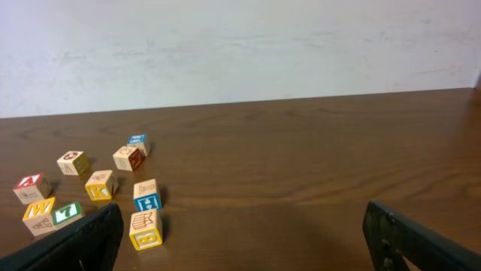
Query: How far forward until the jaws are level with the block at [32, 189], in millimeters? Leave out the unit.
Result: 204
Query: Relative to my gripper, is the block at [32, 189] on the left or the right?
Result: left
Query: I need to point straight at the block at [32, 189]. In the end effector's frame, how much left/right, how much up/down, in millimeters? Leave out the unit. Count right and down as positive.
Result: (-291, 141)
